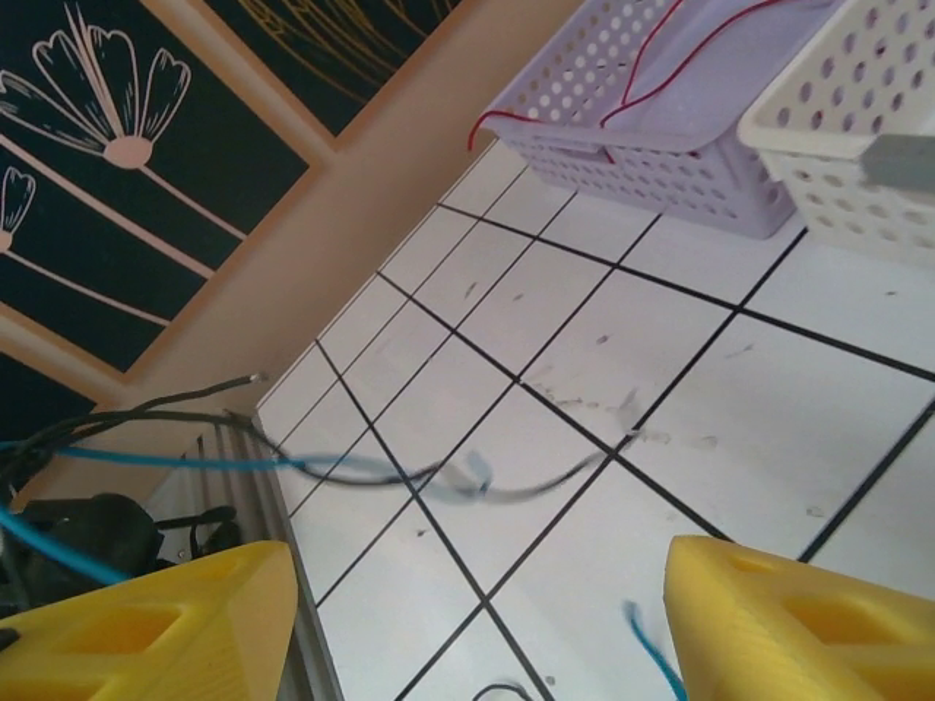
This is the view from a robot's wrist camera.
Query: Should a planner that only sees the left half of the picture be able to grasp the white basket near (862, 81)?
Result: no
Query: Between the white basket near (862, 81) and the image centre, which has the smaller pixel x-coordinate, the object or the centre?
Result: the centre
